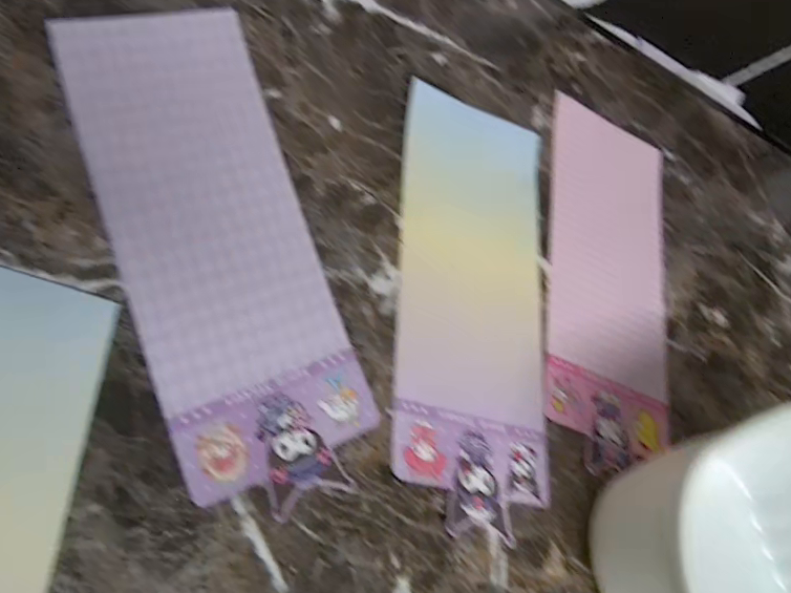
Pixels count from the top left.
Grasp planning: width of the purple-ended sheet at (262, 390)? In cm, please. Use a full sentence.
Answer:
The purple-ended sheet at (262, 390) is roughly 9.2 cm across.
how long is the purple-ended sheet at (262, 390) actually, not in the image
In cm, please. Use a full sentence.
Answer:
From one end to the other, the purple-ended sheet at (262, 390) is roughly 21.8 cm.
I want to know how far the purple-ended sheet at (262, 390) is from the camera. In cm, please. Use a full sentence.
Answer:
The camera sees the purple-ended sheet at (262, 390) at a depth of 30.8 cm.
